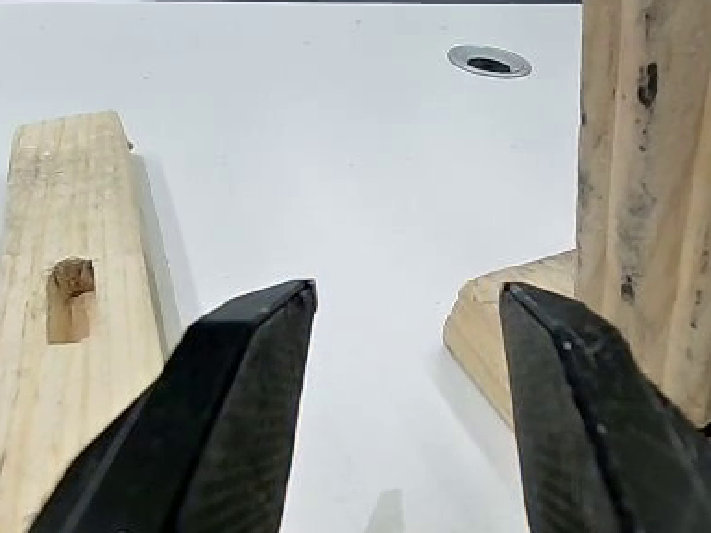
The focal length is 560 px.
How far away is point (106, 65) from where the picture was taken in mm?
308

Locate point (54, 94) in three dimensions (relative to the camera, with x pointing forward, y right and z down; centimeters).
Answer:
(27.9, -13.8, -8.0)

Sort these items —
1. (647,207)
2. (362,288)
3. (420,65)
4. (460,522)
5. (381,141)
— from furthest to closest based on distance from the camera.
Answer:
(420,65)
(381,141)
(362,288)
(460,522)
(647,207)

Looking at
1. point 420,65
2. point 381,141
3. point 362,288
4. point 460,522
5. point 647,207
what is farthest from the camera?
point 420,65

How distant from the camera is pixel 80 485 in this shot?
0.195ft

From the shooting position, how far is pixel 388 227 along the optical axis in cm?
21.9

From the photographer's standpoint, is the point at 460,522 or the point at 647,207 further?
the point at 460,522

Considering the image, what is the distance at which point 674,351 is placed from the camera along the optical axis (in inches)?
4.25

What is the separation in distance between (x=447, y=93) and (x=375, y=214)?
143mm

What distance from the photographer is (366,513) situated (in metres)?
0.132

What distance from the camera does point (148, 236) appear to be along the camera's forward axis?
20.5 centimetres

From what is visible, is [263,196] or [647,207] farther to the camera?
[263,196]

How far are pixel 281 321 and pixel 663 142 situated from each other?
0.072 meters

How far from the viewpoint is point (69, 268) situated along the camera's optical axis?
163 millimetres

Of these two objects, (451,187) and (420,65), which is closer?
(451,187)

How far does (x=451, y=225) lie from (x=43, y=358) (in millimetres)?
144

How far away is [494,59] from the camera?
1.260 feet

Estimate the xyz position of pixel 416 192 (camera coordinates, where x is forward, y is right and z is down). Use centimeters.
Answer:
(23.8, 2.6, -3.2)

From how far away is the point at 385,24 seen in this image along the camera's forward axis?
414 mm

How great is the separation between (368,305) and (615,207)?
0.096m

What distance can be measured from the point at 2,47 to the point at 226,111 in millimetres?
127

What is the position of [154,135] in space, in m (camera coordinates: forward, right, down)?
(0.258, -0.087, -0.057)

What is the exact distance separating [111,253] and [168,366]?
0.346 feet
